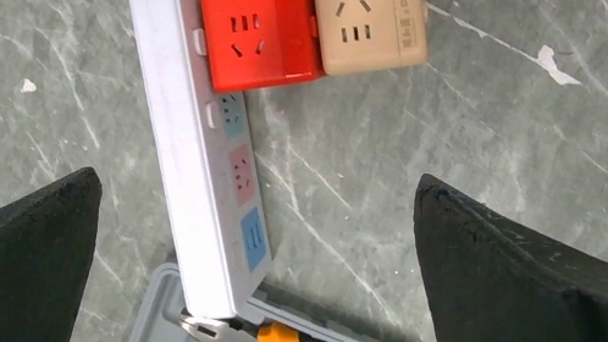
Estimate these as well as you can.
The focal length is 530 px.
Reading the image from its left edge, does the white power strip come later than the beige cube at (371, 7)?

no

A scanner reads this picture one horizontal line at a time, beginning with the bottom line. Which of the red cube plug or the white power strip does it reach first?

the white power strip

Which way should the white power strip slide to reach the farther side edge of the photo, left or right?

right

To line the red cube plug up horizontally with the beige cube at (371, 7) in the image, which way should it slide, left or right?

right

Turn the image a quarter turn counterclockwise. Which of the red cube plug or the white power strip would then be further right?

the white power strip

